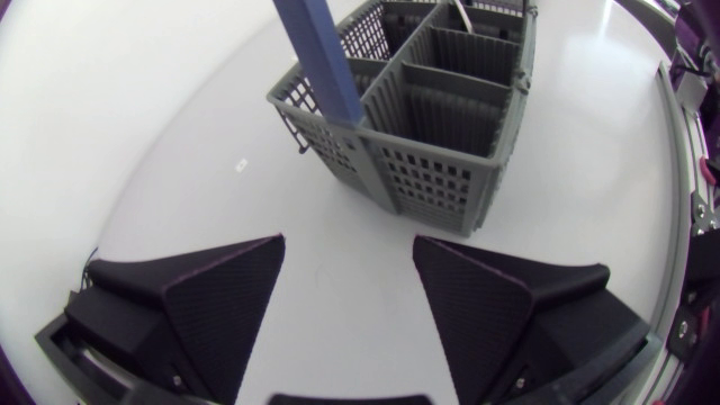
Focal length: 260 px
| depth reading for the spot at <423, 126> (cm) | 17.6 |
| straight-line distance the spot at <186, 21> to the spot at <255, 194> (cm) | 50.4 |
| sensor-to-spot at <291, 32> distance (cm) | 8.5 |
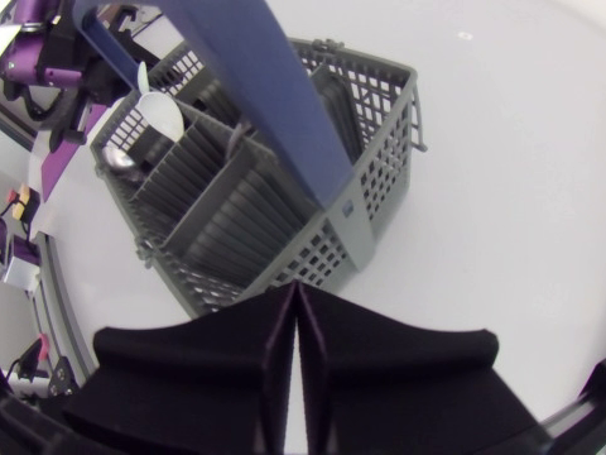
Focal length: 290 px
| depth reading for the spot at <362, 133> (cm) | 17.5 |
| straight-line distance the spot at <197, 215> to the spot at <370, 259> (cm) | 12.3 |
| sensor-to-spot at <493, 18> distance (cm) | 25.7 |
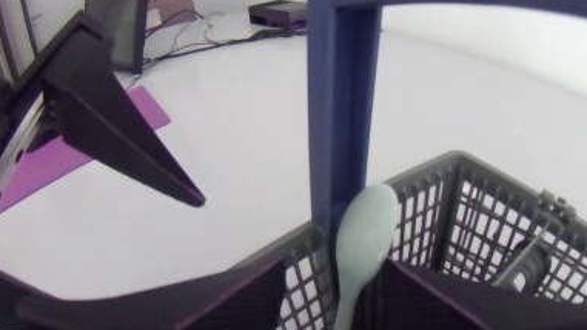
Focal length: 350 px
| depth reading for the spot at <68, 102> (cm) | 11.6 |
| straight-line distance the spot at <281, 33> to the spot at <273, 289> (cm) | 80.5 |
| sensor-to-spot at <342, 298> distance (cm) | 14.4 |
